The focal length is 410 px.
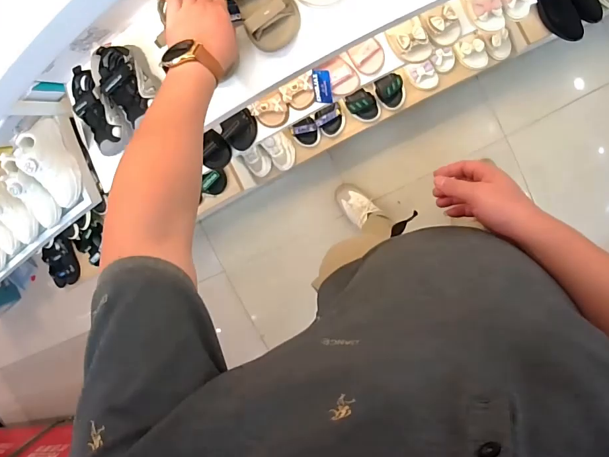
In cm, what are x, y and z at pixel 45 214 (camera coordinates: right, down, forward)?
(-52.7, -1.8, 70.4)

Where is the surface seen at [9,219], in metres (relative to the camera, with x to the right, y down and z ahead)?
(-0.642, -0.003, 0.713)

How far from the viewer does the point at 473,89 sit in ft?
4.22

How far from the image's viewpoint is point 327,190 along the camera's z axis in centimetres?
149.8

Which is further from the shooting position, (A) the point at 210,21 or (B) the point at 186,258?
(A) the point at 210,21

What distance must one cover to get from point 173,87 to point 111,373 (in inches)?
11.66

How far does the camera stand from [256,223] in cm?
159.9

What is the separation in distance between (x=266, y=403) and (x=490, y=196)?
32.3 centimetres

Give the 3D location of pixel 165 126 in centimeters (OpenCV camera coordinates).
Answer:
(-13.9, -10.0, 38.0)

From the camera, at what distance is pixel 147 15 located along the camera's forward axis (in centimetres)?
64.2

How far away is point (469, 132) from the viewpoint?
4.456 ft

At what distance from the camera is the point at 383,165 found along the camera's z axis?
1.45 meters

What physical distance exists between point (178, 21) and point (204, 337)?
39.3cm

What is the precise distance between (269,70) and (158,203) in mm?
313

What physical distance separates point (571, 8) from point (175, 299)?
3.933 ft

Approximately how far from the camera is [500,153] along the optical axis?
1382 millimetres

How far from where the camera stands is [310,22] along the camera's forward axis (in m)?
0.53

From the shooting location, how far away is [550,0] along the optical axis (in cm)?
84.5

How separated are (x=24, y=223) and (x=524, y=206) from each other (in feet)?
2.94
